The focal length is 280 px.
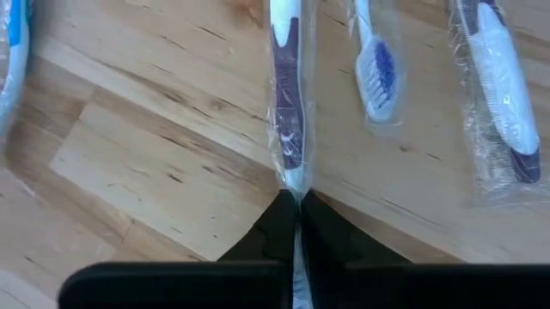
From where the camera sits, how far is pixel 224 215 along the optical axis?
0.11 m

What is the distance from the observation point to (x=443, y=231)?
9.8cm

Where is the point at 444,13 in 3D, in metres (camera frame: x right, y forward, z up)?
(0.067, 0.110, 0.058)

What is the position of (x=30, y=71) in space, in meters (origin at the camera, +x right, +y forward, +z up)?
(-0.113, 0.126, 0.039)

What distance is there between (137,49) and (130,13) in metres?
0.02

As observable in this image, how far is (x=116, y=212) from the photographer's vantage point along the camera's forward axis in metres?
0.11

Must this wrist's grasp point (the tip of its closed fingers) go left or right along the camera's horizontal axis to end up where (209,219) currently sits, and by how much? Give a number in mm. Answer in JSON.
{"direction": "left", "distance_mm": 36}

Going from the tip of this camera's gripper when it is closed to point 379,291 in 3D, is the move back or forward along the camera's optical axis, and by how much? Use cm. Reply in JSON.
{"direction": "back", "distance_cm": 6.5}

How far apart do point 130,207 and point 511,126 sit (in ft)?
0.48

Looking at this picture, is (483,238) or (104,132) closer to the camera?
(483,238)

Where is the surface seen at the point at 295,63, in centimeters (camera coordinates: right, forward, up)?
(0.7, 10.6, 3.6)

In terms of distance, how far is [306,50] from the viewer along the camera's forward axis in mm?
113

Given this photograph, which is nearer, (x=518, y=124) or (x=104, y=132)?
(x=518, y=124)

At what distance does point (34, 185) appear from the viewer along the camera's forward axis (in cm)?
11.7

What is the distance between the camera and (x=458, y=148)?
0.336 feet

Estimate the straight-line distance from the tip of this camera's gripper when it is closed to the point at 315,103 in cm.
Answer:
4.1

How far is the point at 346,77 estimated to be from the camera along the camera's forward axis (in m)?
0.11

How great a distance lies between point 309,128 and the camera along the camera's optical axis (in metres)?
0.11

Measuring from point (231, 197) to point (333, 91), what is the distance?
0.06m

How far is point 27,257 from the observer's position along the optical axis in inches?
4.40

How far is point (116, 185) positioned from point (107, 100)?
0.123 ft

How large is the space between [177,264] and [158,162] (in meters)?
0.09

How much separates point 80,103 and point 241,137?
7.4 cm

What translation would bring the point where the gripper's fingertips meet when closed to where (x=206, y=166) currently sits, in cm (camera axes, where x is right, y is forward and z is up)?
(-3.8, 0.1, 1.5)
